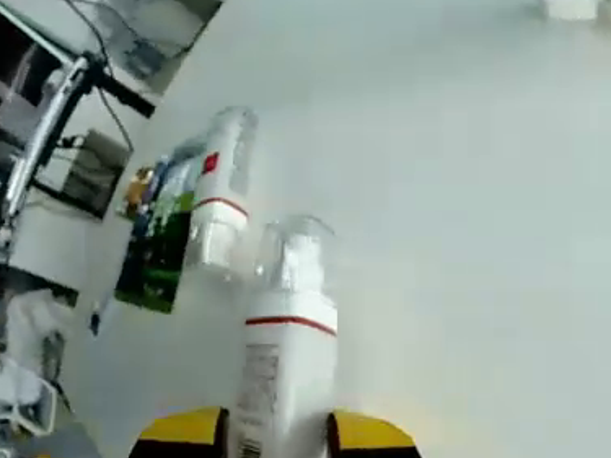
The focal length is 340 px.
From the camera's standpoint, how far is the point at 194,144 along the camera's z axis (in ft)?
0.960

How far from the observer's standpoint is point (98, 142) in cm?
154.1

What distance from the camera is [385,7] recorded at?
225 mm

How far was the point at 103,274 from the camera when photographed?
0.322 meters

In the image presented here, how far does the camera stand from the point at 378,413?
0.387 feet

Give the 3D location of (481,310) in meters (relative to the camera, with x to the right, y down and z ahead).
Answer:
(0.065, 0.029, 0.113)

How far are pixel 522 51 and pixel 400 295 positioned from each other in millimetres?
148

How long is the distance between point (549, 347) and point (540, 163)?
7.4 cm

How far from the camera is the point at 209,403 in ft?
0.548

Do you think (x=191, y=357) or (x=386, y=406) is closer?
(x=386, y=406)

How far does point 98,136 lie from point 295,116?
5.565ft

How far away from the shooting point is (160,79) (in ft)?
10.203

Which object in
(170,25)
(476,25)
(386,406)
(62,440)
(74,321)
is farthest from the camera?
(170,25)

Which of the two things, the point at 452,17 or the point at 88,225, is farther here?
the point at 88,225

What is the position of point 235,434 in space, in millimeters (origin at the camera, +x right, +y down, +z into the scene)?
(-22, 67, 97)

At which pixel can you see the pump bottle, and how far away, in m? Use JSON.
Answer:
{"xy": [281, 406], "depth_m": 0.094}

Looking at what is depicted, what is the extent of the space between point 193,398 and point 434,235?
156 millimetres

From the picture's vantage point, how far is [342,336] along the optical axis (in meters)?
0.141
